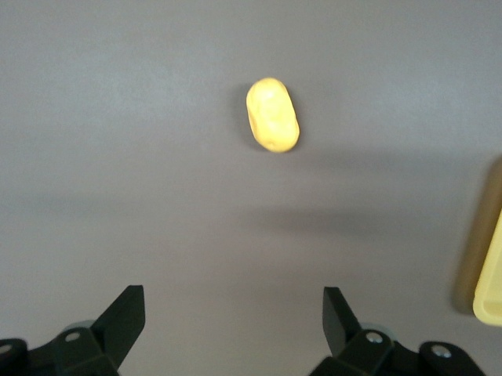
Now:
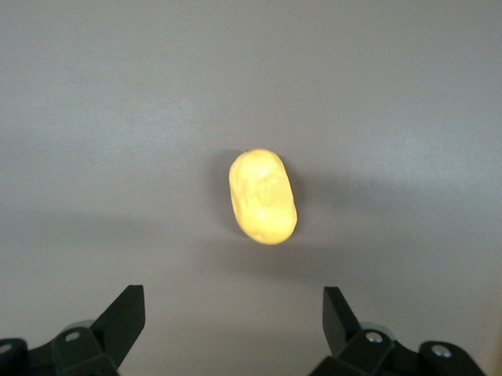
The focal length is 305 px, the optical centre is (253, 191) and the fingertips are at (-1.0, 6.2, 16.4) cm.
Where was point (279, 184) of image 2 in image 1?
[284, 103]
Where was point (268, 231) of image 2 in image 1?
[278, 140]
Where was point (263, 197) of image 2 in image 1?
[272, 113]
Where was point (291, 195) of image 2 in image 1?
[293, 111]
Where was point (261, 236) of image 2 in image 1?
[273, 145]
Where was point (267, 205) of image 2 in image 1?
[275, 119]
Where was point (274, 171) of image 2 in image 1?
[279, 93]
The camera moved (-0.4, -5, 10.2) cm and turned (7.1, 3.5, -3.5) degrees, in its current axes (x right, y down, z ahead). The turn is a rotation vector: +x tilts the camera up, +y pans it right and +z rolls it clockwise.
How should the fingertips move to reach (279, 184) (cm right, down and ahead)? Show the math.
Same point in image 1: (284, 103)
Lens distortion: small
With the camera's turn undone = (284, 103) rotated by (-7.1, -3.5, 3.5) degrees = (269, 144)
Shift in y = 144 − 184 = -40 px
Pixels from centre = 144 − 191 = -47 px
Depth = (focal length × move down − pixels from centre × move ahead) / shift = (305 × (-5) − (-47) × 10.2) / (-40) = (-1525 − (-479.4)) / (-40) = -1045.6 / (-40) = 26.1 cm
Right of the camera = (x − centre x) × depth / focal length = (279 − 253) × 26.1 / 305 = 2.2 cm
Down from the camera = (y − centre y) × depth / focal length = (184 − 191) × 26.1 / 305 = -0.6 cm
From the fingertips = (right, down, depth) − fingertips = (2.2, -0.6, 26.1) − (-1.0, 6.2, 16.4) = (3.2, -6.8, 9.7) cm
Would closing now pinch that exact spot? no
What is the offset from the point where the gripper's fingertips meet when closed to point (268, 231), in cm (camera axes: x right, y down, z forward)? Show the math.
Same point in image 1: (278, 140)
Lens distortion: small
With the camera's turn undone = (278, 140) rotated by (-7.1, -3.5, 3.5) degrees = (261, 179)
Shift in y = 179 − 231 = -52 px
Pixels from centre = 179 − 191 = -12 px
Depth = (focal length × move down − pixels from centre × move ahead) / shift = (305 × (-5) − (-12) × 10.2) / (-52) = (-1525 − (-122.4)) / (-52) = -1402.6 / (-52) = 27.0 cm
Right of the camera = (x − centre x) × depth / focal length = (268 − 253) × 27.0 / 305 = 1.3 cm
Down from the camera = (y − centre y) × depth / focal length = (231 − 191) × 27.0 / 305 = 3.5 cm
From the fingertips = (right, down, depth) − fingertips = (1.3, 3.5, 27.0) − (-1.0, 6.2, 16.4) = (2.3, -2.7, 10.6) cm
Would closing now pinch that exact spot? no
